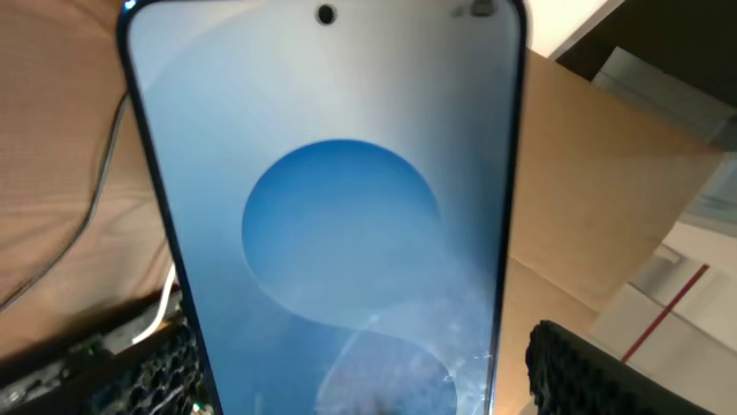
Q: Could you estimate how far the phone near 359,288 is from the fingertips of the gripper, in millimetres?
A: 17
